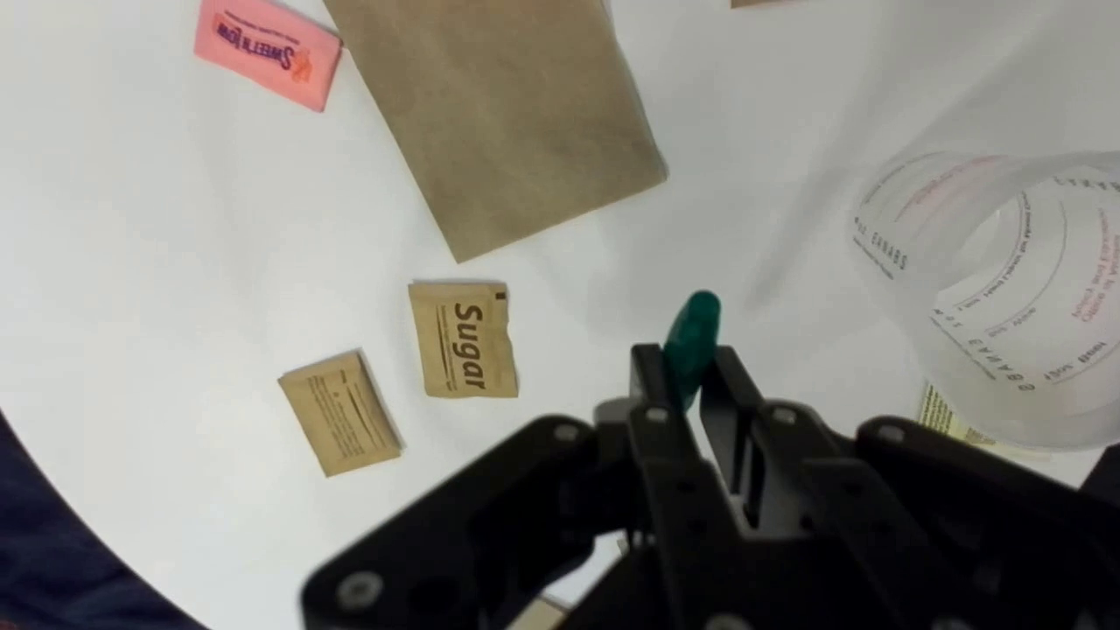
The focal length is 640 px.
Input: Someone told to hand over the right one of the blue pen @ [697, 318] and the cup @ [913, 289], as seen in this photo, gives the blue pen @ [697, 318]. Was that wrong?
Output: yes
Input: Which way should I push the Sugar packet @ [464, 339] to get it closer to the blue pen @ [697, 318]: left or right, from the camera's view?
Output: right
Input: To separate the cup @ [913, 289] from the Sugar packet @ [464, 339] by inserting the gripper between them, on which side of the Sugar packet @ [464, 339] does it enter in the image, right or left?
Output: right
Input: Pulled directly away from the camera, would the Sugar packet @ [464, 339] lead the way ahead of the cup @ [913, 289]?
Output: yes
